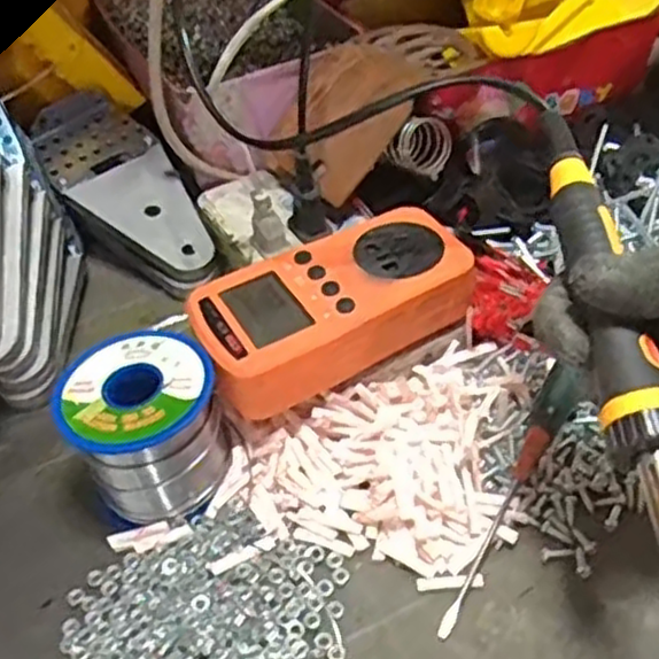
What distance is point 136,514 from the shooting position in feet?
1.18

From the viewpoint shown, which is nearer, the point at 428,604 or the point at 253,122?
the point at 428,604

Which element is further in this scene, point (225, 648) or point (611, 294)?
point (225, 648)

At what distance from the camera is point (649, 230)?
436 mm

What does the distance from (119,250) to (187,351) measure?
0.18 m

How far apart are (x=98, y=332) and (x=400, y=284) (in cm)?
19.6

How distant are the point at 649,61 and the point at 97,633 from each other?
470mm

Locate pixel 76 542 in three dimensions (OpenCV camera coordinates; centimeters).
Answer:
(-11.1, 9.4, 35.6)

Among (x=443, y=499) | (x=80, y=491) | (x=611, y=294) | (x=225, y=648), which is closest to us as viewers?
(x=611, y=294)

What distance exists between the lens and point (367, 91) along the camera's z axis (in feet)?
1.50

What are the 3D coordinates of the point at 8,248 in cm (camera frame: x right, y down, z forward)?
(-15.6, -3.9, 39.9)

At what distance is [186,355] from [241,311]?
3.2cm

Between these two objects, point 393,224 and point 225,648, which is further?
point 393,224

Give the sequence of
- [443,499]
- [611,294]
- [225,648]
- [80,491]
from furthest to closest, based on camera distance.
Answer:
[80,491] → [443,499] → [225,648] → [611,294]

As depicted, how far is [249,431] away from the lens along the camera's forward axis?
1.212ft

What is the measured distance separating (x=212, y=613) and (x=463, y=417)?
136 mm

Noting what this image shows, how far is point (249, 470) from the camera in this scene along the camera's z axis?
1.185 ft

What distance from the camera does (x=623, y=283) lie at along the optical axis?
24.5 cm

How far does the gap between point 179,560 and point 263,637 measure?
5.1cm

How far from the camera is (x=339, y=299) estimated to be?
1.167 feet

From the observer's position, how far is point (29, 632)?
32.8 centimetres

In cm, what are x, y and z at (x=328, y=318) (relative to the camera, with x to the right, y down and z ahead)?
(0.0, -0.5, 35.2)

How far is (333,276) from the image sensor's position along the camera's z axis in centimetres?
36.8
